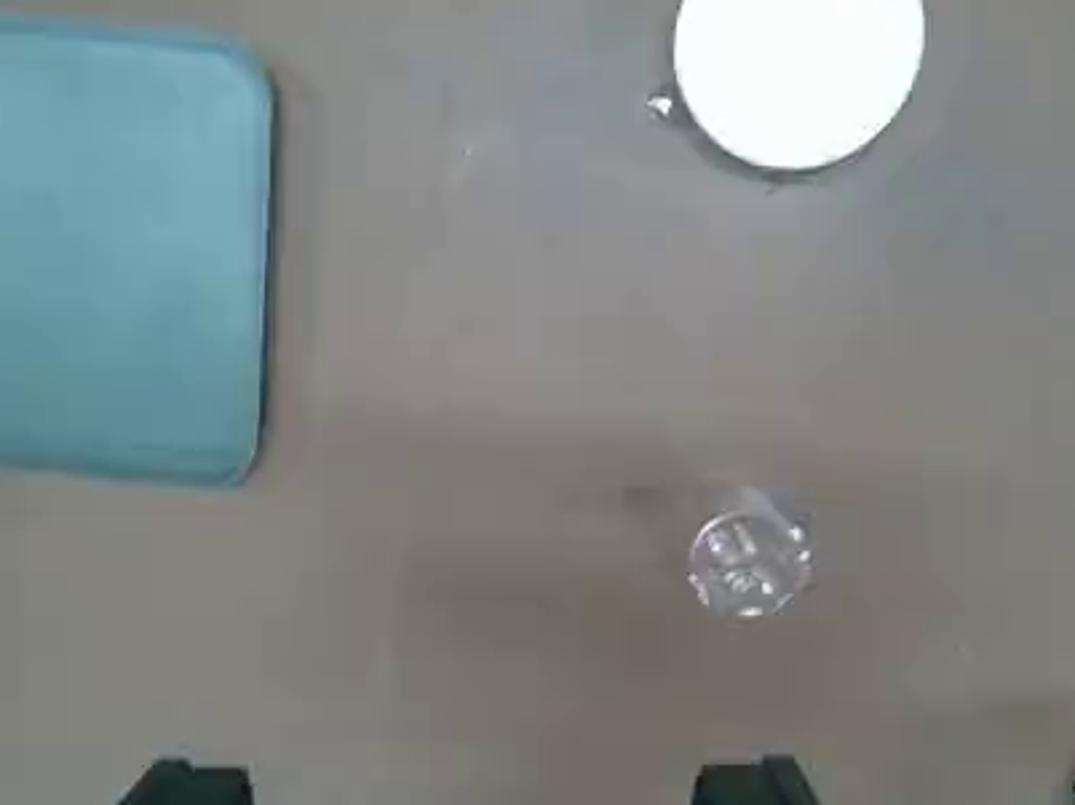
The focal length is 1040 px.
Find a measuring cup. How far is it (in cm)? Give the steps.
Location: (755, 554)
Opposite edges: (709, 611), (788, 513)
Apparent span = sqrt((788 - 709)^2 + (611 - 513)^2) = 126 px
Real span: about 7.4 cm
Distance from the camera = focal length * real span / apparent span = 1040 * 7.4 / 126 = 61.1 cm
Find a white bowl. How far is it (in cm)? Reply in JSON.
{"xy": [800, 38], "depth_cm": 53.4}
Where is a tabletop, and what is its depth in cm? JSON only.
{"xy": [485, 688], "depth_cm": 63.0}
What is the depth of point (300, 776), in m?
0.648
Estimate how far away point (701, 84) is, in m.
0.517
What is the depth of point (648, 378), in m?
0.587
